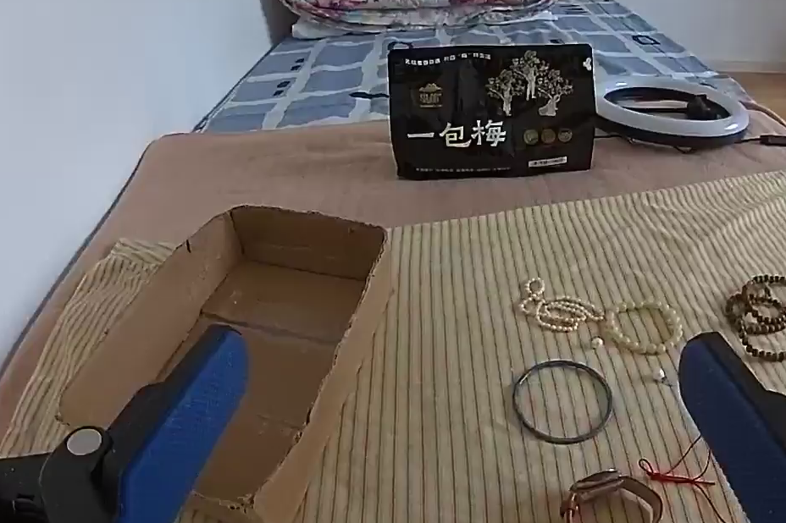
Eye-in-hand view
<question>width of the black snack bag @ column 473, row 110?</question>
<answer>5.8 in.</answer>
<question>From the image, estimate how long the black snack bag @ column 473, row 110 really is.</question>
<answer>9.2 in.</answer>
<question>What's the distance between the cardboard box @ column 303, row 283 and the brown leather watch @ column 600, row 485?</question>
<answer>11.8 in.</answer>
